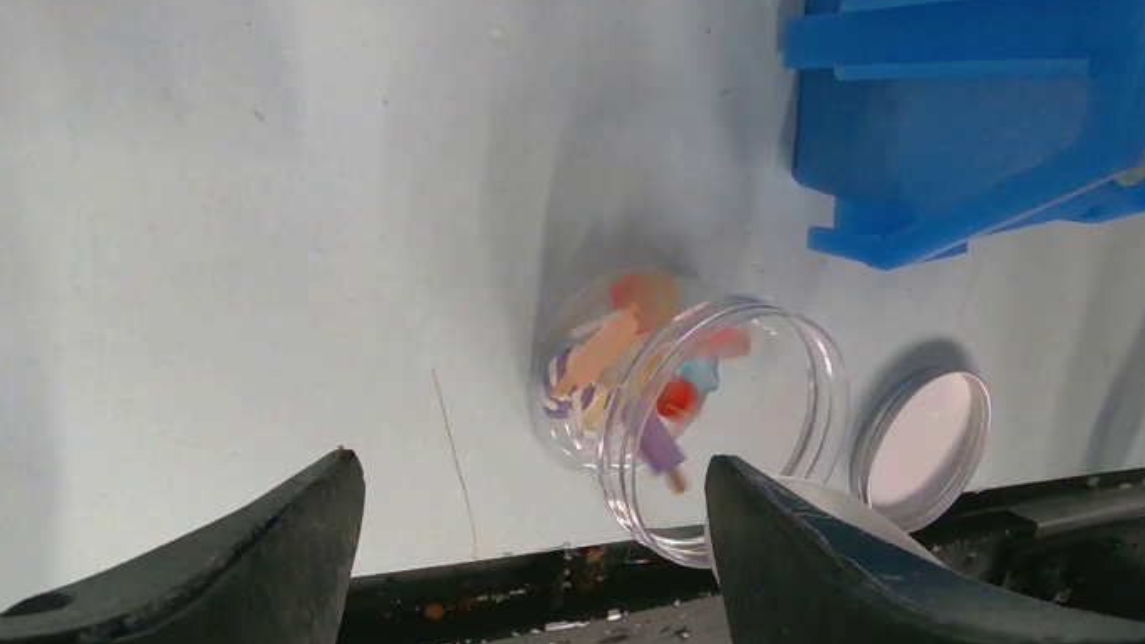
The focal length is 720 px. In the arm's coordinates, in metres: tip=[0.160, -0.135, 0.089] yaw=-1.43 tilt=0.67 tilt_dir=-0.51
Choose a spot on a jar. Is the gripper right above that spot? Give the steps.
Jar: pixel (671, 366)
Going straight down, the gripper lands at: (410, 351)
Error right in the image ≈ 0.059 m
Error up in the image ≈ 0.004 m
Image right, in the arm's axes = (cos(yaw), sin(yaw)) = (cos(-1.43), sin(-1.43)) = (0.140, -0.990)
Image up, in the arm's axes = (-sin(yaw), cos(yaw)) = (0.990, 0.140)
Move = error right × image right + error up × image up = 0.059 × (0.140, -0.990) + 0.004 × (0.990, 0.140) = (0.012, -0.058) m
Target = tip + move = (0.160, -0.135) + (0.012, -0.058) = (0.172, -0.193) m
Distance to move = √(0.012² + (-0.058)²) = 0.059 m
Lined up (within 0.02 m)? 0.059 ≥ 0.02, so no
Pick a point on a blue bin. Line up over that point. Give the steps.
Blue bin: pixel (983, 84)
Going straight down, the gripper lands at: (410, 351)
Error right in the image ≈ 0.133 m
Error up in the image ≈ 0.077 m
Image right, in the arm's axes = (cos(yaw), sin(yaw)) = (cos(-1.43), sin(-1.43)) = (0.140, -0.990)
Image up, in the arm's axes = (-sin(yaw), cos(yaw)) = (0.990, 0.140)
Move = error right × image right + error up × image up = 0.133 × (0.140, -0.990) + 0.077 × (0.990, 0.140) = (0.095, -0.121) m
Target = tip + move = (0.160, -0.135) + (0.095, -0.121) = (0.255, -0.256) m
Distance to move = √(0.095² + (-0.121)²) = 0.154 m
Lined up before moving (within 0.02 m)? 0.154 ≥ 0.02, so no
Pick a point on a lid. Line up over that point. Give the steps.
Lid: pixel (919, 448)
Going straight down, the gripper lands at: (410, 351)
Error right in the image ≈ 0.254 m
Error up in the image ≈ -0.087 m
Image right, in the arm's axes = (cos(yaw), sin(yaw)) = (cos(-1.43), sin(-1.43)) = (0.140, -0.990)
Image up, in the arm's axes = (-sin(yaw), cos(yaw)) = (0.990, 0.140)
Move = error right × image right + error up × image up = 0.254 × (0.140, -0.990) + (-0.087) × (0.990, 0.140) = (-0.051, -0.264) m
Target = tip + move = (0.160, -0.135) + (-0.051, -0.264) = (0.109, -0.399) m
Distance to move = √((-0.051)² + (-0.264)²) = 0.269 m
Lined up before moving (within 0.02 m)? 0.269 ≥ 0.02, so no
